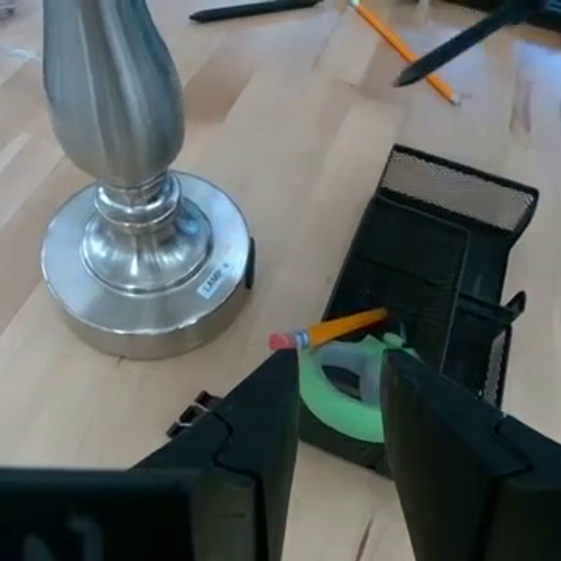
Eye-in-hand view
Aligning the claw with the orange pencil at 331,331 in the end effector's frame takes 1 cm right and 4 cm down.
